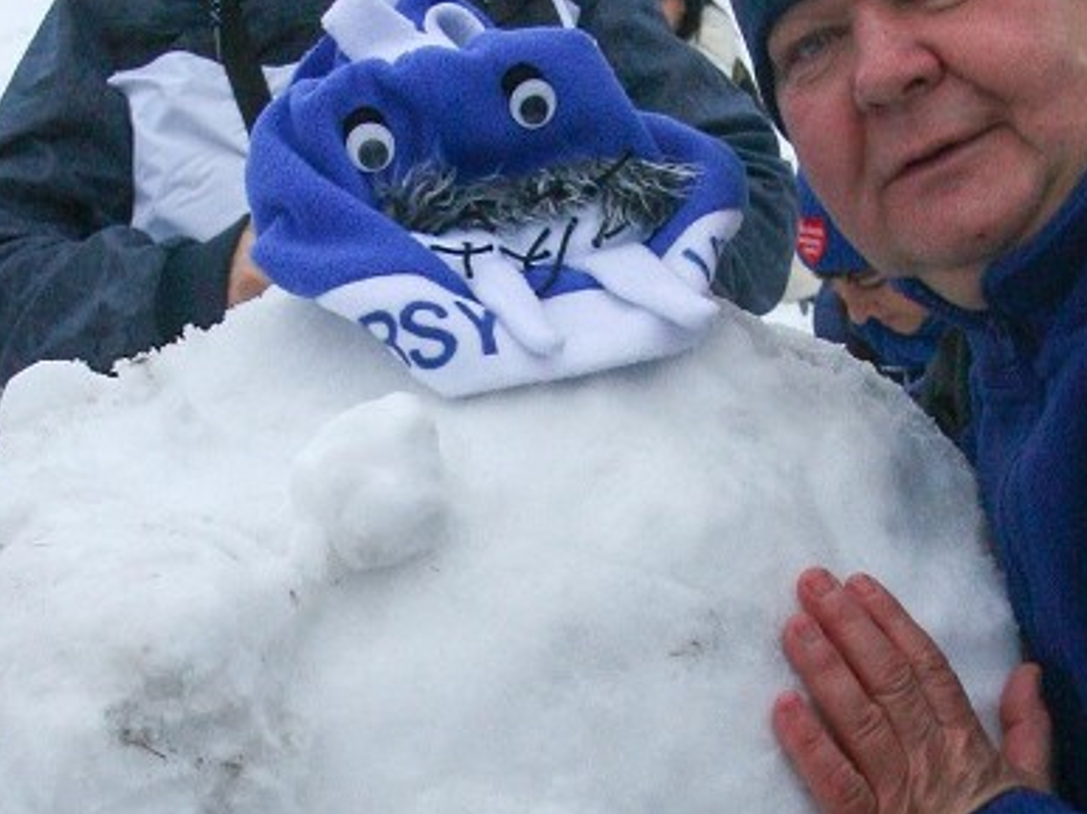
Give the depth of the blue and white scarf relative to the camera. It's roughly 5.9 feet from the lens.
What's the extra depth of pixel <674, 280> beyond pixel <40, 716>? I'd say 0.8 feet.
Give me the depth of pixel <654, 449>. Looks like 5.6 feet.
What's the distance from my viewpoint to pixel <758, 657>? 5.5 feet or so.
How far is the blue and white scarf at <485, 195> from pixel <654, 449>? approx 0.7 feet
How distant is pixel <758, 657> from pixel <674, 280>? Best guess: 0.8 feet.
